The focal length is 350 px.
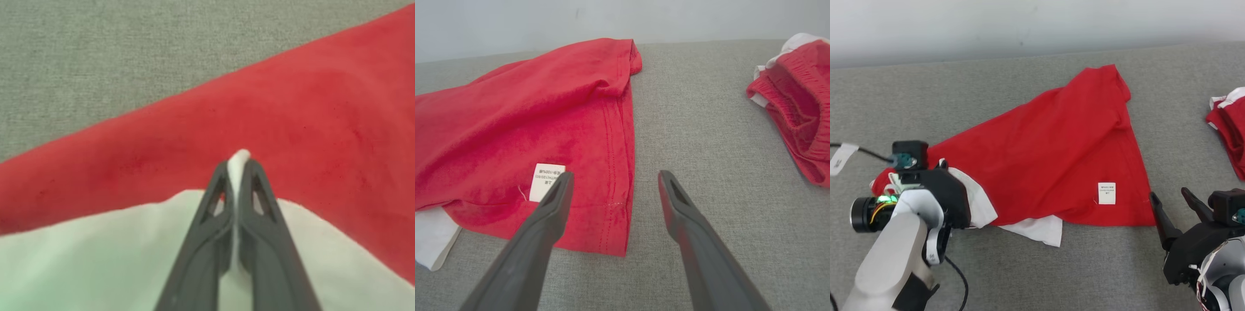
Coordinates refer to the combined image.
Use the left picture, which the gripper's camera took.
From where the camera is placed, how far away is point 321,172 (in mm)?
132

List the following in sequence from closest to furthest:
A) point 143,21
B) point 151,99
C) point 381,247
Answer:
1. point 381,247
2. point 151,99
3. point 143,21

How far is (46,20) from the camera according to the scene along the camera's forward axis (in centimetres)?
18.2

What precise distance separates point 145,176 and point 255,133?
0.153 feet

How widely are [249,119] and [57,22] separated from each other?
11.5cm

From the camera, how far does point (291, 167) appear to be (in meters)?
0.13

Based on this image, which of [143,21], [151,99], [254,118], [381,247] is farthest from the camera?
[143,21]

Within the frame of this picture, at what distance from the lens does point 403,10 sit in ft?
0.62

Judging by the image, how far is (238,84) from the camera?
0.14m

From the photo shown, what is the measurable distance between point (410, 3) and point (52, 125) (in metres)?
0.20

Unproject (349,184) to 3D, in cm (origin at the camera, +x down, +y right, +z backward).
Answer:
(1.1, 5.6, -12.9)

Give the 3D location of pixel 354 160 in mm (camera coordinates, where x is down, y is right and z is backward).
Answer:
(2, 59, -133)

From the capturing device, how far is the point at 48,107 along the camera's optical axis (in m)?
0.16

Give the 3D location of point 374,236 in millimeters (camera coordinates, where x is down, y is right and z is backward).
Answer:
(29, 61, -119)

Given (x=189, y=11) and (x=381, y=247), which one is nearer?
(x=381, y=247)

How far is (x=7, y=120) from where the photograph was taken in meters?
0.15

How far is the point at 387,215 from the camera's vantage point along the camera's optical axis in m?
0.12

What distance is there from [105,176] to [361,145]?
10.1 centimetres

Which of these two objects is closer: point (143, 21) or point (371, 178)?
point (371, 178)

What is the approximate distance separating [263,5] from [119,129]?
11.7 centimetres

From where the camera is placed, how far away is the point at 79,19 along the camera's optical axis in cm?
18.2

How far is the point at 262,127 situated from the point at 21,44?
0.415 feet

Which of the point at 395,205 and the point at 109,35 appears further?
the point at 109,35
